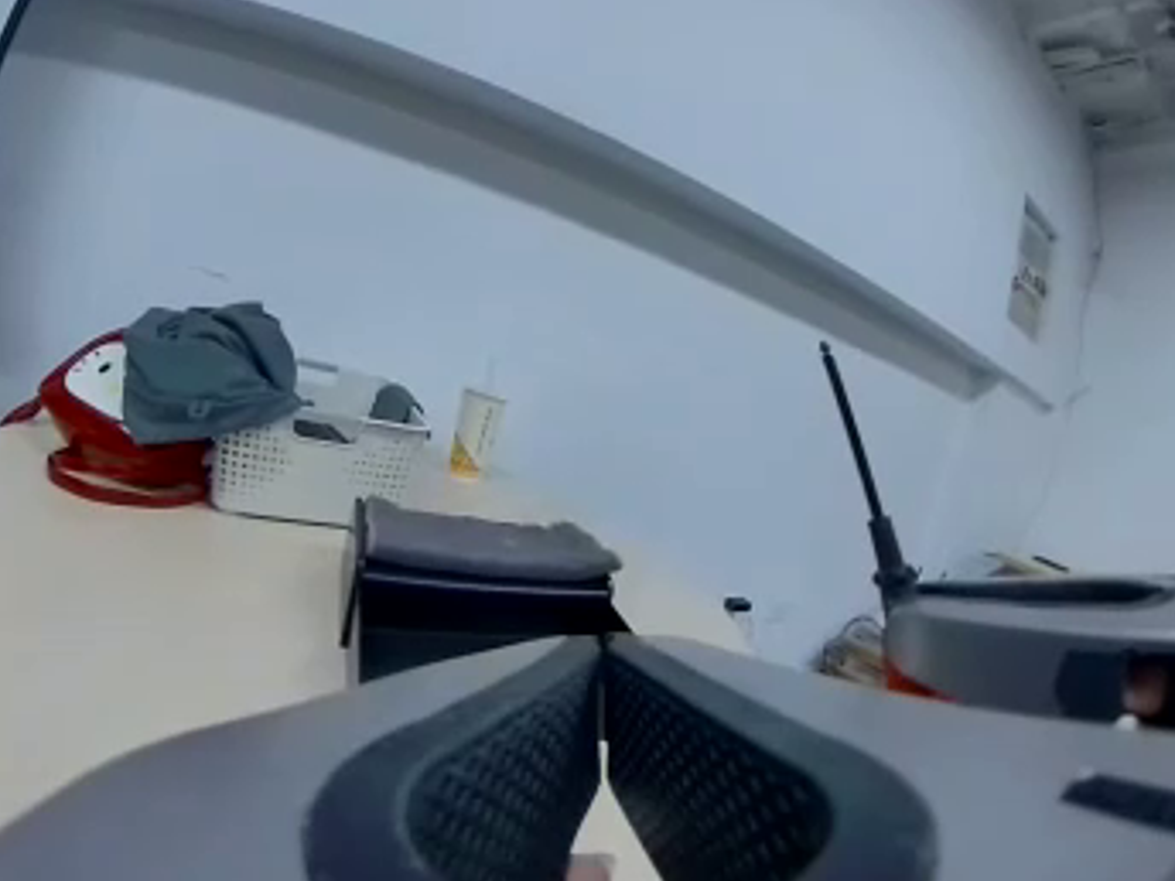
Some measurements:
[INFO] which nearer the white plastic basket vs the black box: The black box.
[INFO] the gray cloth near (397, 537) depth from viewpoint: 0.419 meters.
